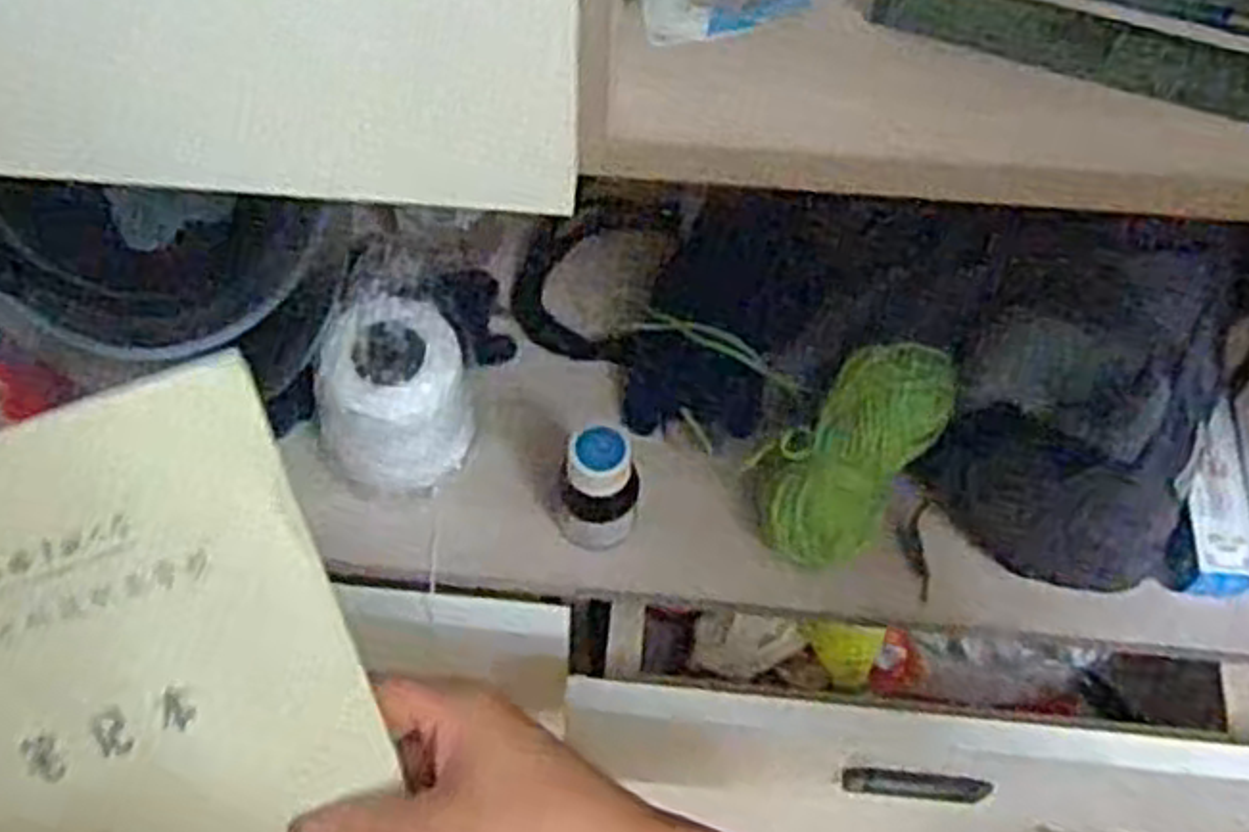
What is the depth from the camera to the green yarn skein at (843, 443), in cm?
61.8
